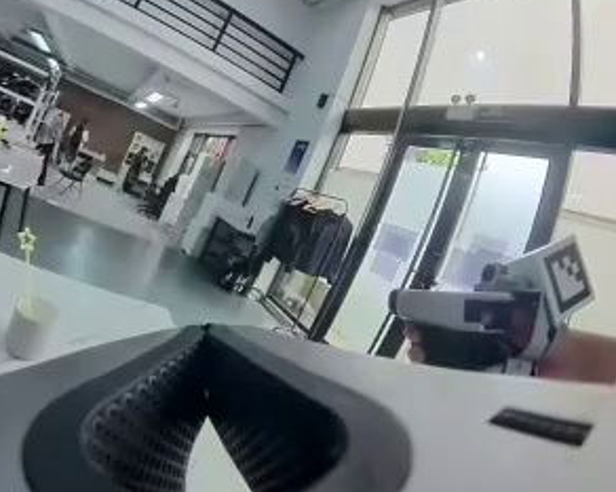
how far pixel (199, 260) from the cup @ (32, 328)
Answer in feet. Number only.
13.8
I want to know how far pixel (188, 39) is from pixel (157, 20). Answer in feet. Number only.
1.7
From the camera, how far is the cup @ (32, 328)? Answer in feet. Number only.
1.3
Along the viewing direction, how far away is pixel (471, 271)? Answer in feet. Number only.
8.8
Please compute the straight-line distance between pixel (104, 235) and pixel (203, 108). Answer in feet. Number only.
9.5
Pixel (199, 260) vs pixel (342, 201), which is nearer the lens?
pixel (342, 201)
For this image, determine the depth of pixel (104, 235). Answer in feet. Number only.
11.0
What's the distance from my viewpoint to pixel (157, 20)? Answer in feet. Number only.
10.2
